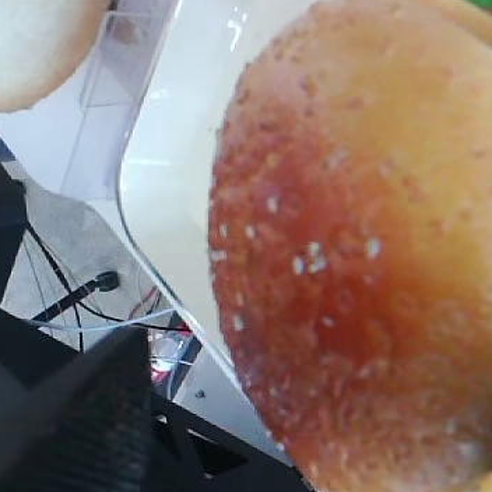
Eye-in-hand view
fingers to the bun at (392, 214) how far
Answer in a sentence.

The gap between the jaw tips and the bun at (392, 214) is about 4.0 cm.

